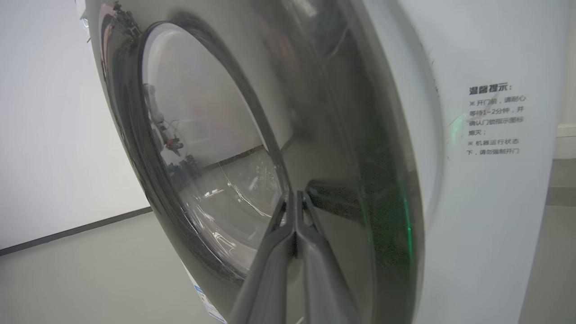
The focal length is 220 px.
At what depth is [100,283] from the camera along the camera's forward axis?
0.90 meters

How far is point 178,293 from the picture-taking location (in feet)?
2.45

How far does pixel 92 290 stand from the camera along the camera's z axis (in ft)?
2.84

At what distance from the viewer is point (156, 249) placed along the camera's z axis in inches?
41.37

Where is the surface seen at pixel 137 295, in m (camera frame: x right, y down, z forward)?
(-0.551, 0.427, 0.793)

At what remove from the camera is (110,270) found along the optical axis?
96.1 centimetres

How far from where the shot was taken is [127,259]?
3.375ft

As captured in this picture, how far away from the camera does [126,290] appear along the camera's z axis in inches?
32.70

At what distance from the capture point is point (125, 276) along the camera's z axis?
3.005ft

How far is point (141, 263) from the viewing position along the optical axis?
97.2 cm

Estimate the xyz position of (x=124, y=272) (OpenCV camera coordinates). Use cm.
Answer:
(-70.3, 40.4, 93.9)
